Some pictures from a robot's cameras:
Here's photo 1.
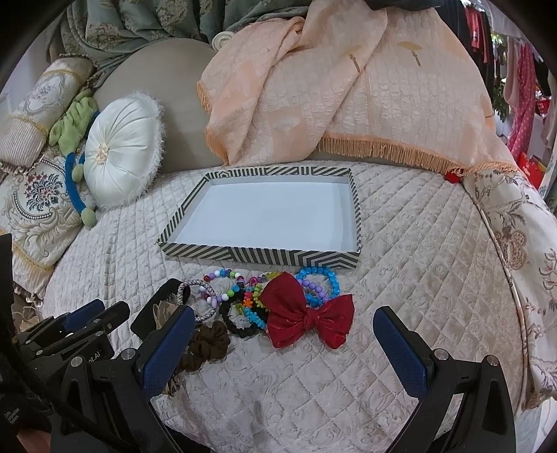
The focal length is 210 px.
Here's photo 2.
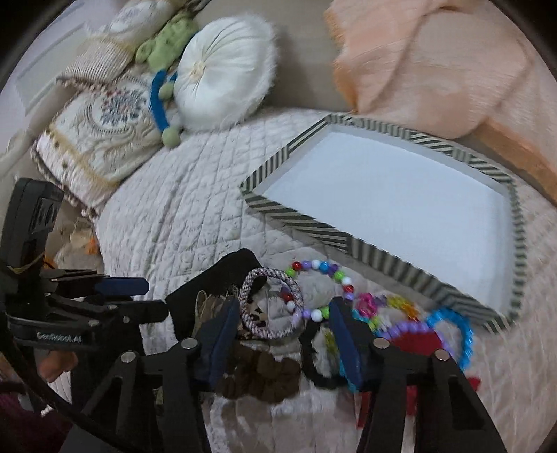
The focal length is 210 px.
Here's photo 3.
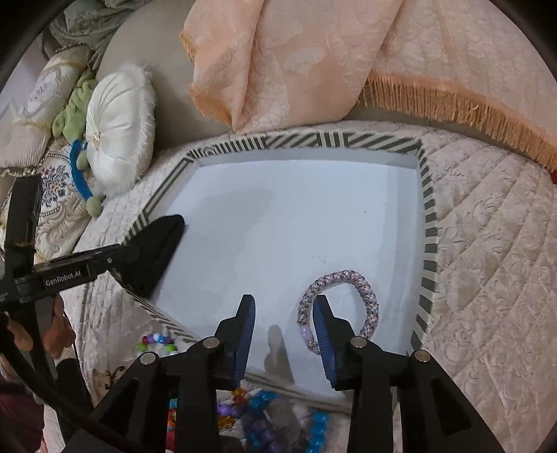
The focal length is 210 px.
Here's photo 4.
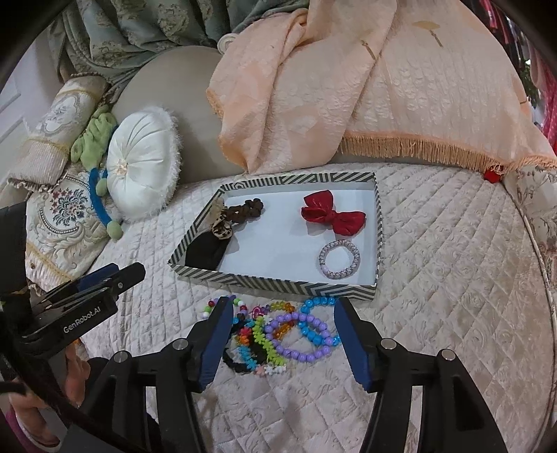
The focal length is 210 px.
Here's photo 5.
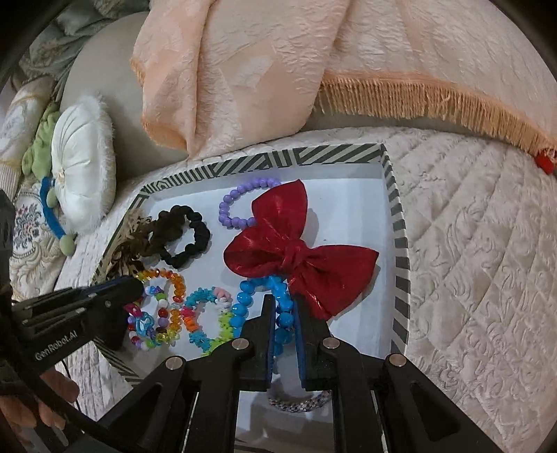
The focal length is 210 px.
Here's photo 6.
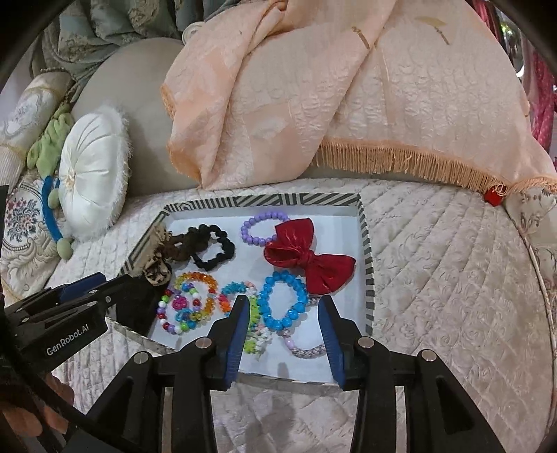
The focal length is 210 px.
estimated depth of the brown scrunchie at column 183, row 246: 283mm
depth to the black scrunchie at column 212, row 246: 296mm
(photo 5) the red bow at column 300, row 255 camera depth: 136mm
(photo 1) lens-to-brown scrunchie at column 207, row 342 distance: 217mm
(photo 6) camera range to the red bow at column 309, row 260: 223mm
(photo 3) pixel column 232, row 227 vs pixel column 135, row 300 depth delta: 49mm
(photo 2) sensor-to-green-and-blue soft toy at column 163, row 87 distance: 480mm
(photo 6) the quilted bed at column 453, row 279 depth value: 188mm
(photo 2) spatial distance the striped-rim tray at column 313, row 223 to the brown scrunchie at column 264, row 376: 129mm
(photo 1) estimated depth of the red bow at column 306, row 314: 225mm
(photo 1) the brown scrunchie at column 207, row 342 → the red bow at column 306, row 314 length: 117mm
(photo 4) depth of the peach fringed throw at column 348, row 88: 306mm
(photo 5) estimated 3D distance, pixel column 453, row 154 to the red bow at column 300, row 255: 209mm
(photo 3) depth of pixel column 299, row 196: 209mm
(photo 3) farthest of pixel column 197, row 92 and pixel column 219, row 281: pixel column 197, row 92
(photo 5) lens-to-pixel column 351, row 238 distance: 153mm
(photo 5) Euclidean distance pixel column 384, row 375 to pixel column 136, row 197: 345mm
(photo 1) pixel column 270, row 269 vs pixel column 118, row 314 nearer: pixel column 118, row 314
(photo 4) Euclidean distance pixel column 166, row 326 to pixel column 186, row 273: 95mm
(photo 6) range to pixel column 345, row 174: 349mm
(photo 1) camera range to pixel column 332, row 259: 275mm
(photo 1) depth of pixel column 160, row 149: 492mm
